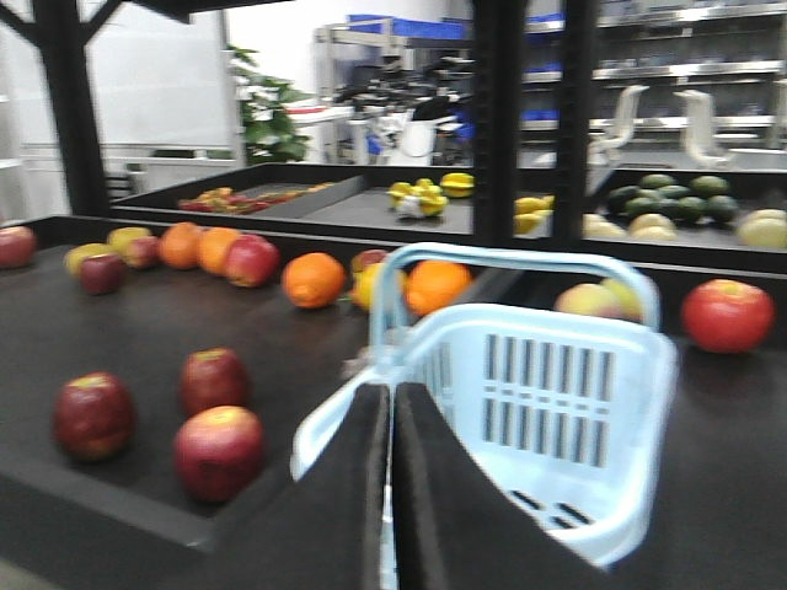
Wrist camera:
<question>Which way, left or right, should the basket at x=556, y=398 be dragged across the image to reach the dark red apple at x=219, y=443?</question>
<answer>left</answer>
<question>Suppose the gripper extends 81cm forward. Do the fingertips end up beyond the point level with the basket at x=556, y=398? (Y/N)</question>
<answer>Y</answer>
